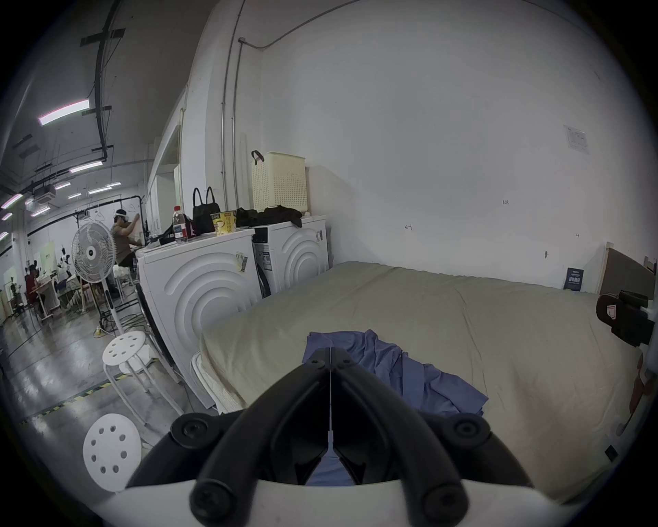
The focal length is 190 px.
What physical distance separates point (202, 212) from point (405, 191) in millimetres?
1282

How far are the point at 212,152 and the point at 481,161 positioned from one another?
207.4cm

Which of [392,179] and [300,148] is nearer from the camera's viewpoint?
[392,179]

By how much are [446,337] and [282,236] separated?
934 mm

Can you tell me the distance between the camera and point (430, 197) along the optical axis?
1.082 metres

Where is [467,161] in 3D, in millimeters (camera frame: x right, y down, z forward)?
(831, -617, 876)

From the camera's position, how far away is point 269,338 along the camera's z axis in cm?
60.9

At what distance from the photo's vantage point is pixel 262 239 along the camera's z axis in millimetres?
1013

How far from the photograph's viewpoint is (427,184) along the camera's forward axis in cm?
107.0

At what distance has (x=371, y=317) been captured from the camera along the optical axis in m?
0.701

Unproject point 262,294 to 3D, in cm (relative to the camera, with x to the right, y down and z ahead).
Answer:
(-37.2, 16.7, 103.6)

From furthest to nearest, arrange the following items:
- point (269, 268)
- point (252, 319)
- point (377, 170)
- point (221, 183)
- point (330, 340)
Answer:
1. point (221, 183)
2. point (377, 170)
3. point (269, 268)
4. point (252, 319)
5. point (330, 340)

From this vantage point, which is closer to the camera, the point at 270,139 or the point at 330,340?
the point at 330,340

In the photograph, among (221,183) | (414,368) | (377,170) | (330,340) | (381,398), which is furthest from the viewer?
(221,183)

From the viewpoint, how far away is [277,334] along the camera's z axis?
24.92 inches

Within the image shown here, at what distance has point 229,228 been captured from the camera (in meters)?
0.834

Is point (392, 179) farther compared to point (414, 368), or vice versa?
point (392, 179)

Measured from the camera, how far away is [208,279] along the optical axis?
0.732 meters

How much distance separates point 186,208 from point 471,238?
8.931ft

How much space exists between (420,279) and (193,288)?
43.86 inches

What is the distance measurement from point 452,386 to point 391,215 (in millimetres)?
1125

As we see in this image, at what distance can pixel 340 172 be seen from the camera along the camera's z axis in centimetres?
138.9

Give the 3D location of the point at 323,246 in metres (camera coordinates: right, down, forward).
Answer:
(-0.047, -0.128, 1.437)
